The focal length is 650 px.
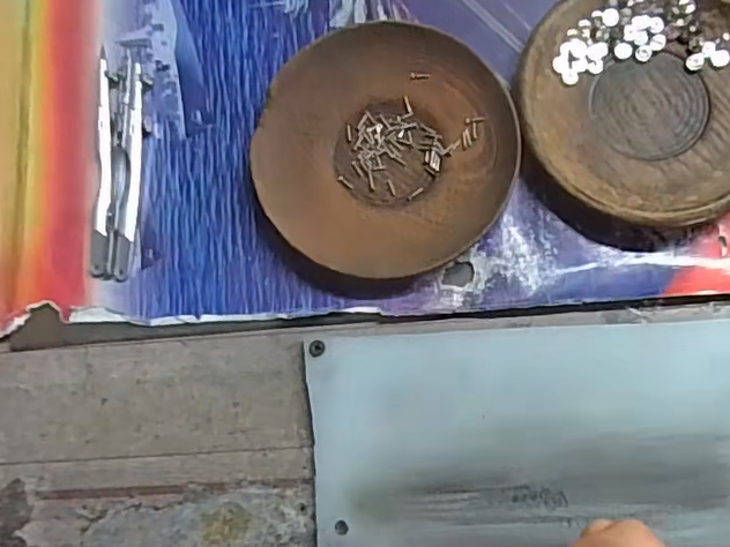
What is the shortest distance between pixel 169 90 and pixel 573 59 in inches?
7.60

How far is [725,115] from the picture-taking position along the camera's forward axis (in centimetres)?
27.8

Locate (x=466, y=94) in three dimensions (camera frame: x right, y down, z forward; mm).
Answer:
(47, -81, 299)

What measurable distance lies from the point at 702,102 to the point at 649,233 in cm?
6.3

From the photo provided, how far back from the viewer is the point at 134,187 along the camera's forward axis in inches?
12.74

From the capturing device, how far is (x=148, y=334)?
0.308 meters

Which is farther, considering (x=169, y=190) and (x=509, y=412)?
(x=169, y=190)

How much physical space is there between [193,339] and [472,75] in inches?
6.93

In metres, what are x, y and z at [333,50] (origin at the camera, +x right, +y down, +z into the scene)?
(-0.013, -0.102, 0.310)

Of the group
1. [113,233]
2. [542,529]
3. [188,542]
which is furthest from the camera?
[113,233]

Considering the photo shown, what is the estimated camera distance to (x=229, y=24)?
33.6 cm

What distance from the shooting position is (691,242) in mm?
277

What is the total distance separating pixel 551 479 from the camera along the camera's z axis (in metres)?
0.262

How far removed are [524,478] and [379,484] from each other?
0.202 ft

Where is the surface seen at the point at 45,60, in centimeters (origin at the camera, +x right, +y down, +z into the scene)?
(-15.7, -10.4, 34.6)

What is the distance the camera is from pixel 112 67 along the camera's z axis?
33.5 cm

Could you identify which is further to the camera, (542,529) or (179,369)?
(179,369)

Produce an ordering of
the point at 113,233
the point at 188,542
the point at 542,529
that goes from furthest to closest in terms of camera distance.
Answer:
the point at 113,233 → the point at 188,542 → the point at 542,529

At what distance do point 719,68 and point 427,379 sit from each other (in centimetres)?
18.8

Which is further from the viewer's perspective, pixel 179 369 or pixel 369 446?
pixel 179 369

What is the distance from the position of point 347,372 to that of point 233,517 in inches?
3.26

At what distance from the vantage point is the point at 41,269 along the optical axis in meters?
0.323

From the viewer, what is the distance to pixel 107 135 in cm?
32.9
